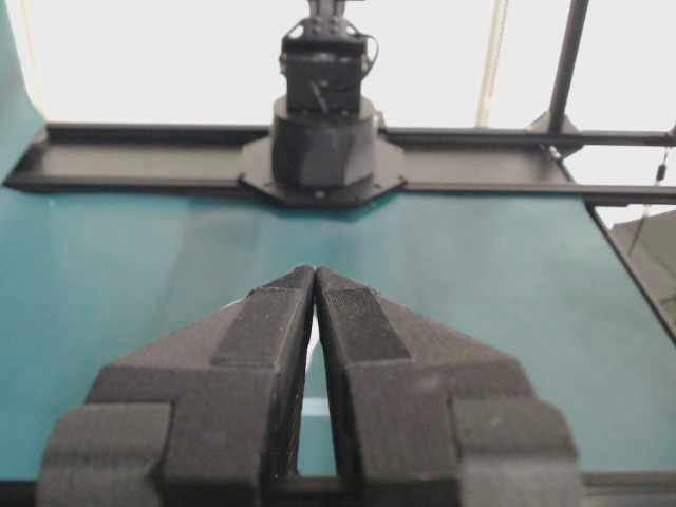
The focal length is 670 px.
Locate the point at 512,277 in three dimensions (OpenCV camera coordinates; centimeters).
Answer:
(17.7, 2.7, 63.6)

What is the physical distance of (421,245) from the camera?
26.95 inches

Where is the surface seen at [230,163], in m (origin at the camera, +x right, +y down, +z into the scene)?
(-0.121, -0.110, 0.857)

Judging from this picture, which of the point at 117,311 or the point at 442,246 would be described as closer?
the point at 117,311

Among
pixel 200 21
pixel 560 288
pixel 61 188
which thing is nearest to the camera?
pixel 560 288

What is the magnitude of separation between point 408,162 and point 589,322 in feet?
1.196

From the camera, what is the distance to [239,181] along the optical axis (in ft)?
2.568

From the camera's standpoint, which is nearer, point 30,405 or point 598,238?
point 30,405

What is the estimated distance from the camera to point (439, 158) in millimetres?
884

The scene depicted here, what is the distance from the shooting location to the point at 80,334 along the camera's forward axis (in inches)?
21.96

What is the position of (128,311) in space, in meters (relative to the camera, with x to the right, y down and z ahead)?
(-0.172, 0.054, 0.585)

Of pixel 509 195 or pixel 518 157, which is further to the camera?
pixel 518 157

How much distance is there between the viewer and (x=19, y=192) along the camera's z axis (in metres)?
0.783

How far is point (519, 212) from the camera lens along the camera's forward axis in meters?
0.750

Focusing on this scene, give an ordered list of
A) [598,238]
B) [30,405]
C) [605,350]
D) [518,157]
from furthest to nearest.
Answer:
[518,157]
[598,238]
[605,350]
[30,405]

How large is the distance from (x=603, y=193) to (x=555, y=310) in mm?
253

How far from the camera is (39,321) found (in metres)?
0.573

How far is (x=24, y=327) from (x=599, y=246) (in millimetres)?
552

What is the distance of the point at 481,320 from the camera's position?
0.578 meters

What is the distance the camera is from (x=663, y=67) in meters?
1.416

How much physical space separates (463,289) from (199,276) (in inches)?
9.70

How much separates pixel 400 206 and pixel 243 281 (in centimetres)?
22.4

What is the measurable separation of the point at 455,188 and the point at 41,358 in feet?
1.582
